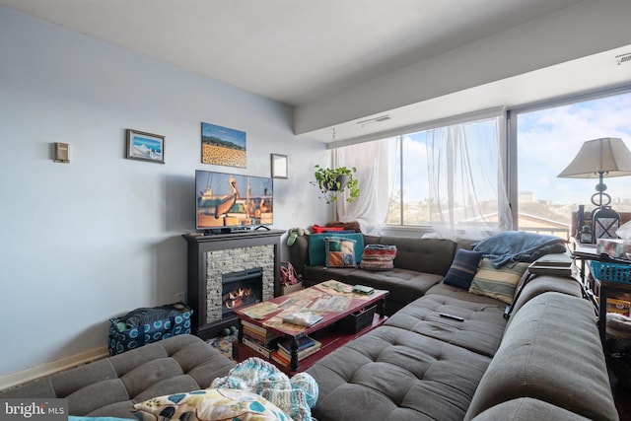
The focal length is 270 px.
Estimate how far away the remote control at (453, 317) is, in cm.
180.2
